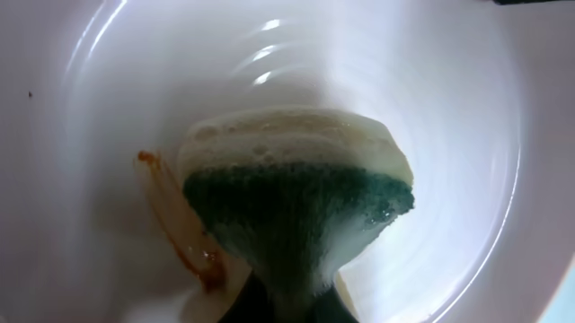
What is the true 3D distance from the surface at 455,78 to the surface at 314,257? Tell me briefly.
86 mm
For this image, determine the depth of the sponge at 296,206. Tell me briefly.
Somewhere near 66 mm.
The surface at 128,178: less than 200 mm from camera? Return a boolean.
true
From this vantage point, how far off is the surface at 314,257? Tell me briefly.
Approximately 68 mm.
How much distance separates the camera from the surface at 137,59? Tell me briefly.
Approximately 83 mm.
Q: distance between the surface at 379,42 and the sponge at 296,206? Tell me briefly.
Roughly 67 mm.
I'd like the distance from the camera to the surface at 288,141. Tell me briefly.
69 mm.
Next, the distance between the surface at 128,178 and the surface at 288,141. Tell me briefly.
Roughly 53 mm.
